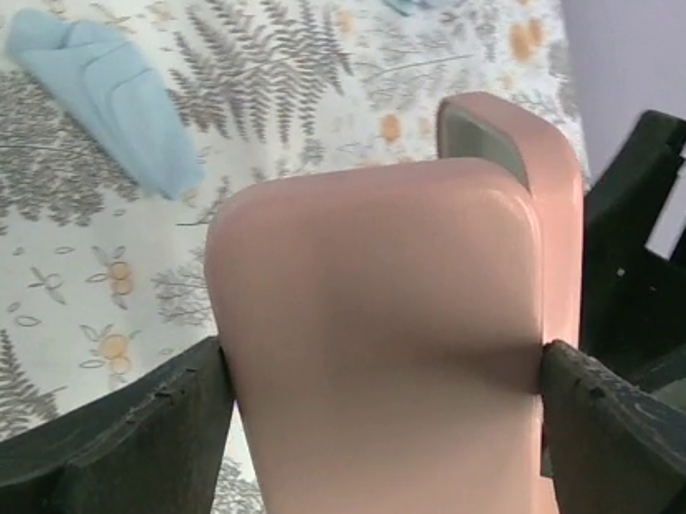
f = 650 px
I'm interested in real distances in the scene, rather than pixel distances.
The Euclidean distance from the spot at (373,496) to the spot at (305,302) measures 5 cm.
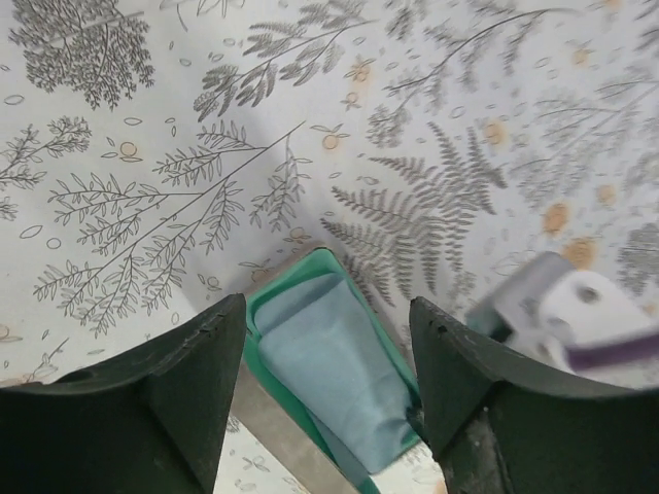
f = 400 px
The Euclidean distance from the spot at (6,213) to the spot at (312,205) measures 16 cm.
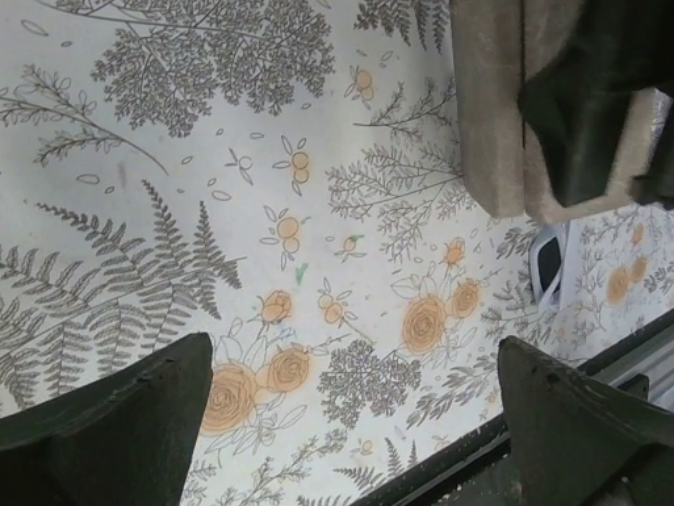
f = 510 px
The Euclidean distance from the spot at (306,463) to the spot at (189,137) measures 20 cm.
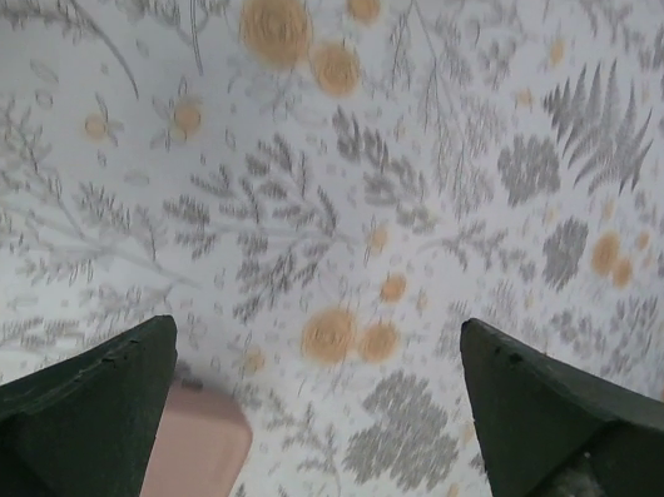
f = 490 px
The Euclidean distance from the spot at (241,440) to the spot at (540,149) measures 30 cm.
